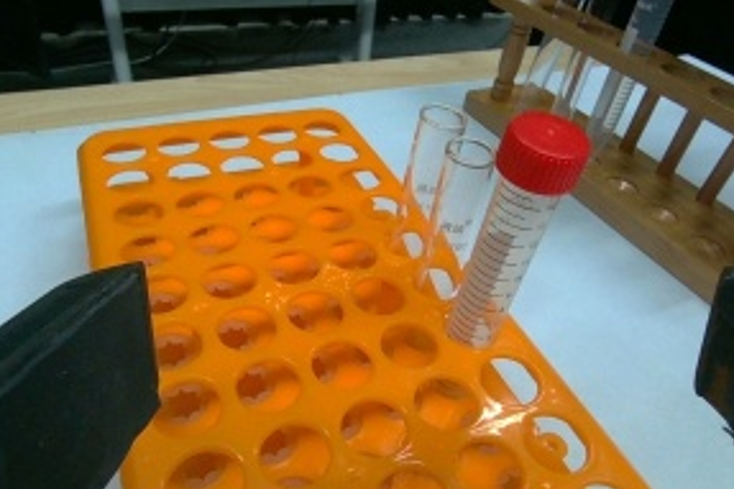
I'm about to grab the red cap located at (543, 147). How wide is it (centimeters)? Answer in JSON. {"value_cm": 2.0}
